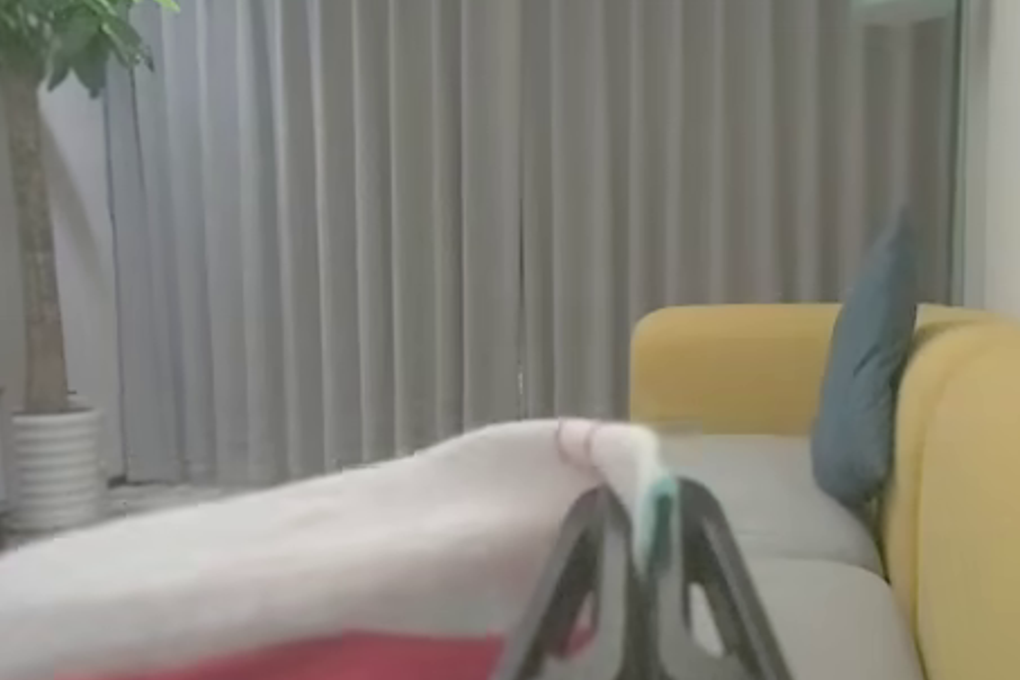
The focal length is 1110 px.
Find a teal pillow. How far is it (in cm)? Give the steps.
Position in the image: (856, 415)
Edges: (842, 501), (887, 228)
Span in pixels = √((887 − 842)² + (501 − 228)²) = 277 px
True span ≈ 47.5 cm
Distance = focal length × true span / span in pixels = 1110 × 47.5 / 277 = 190.3 cm
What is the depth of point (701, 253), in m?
3.821
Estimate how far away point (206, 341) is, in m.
4.119
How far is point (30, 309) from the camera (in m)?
3.439
